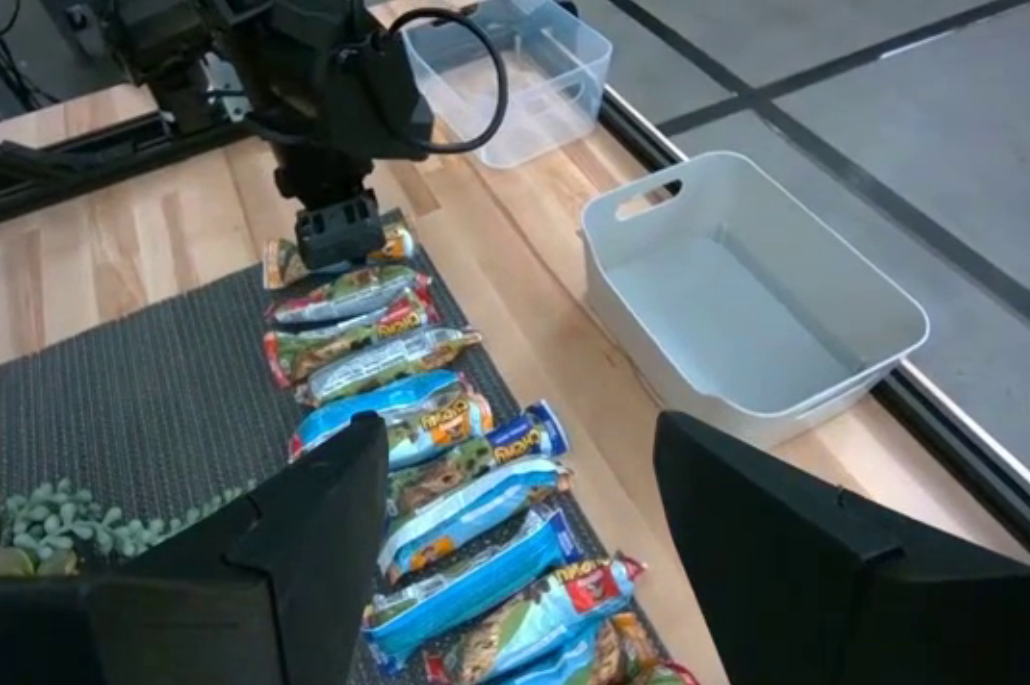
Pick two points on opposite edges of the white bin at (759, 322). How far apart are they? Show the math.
Physical size ≈ 16.0 cm
Edges: (655, 390), (808, 211)
Size in the image = √((808 − 655)² + (390 − 211)²) = 235 px
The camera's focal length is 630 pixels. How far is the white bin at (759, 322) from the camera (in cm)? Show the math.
Depth = focal length × physical size / size in the image = 630 × 16.0 / 235 = 42.9 cm
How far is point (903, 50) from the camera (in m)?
2.073
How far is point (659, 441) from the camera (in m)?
0.106
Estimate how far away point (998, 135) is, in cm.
178.9
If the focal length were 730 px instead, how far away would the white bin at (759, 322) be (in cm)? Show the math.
Depth = focal length × physical size / size in the image = 730 × 16.0 / 235 = 49.7 cm
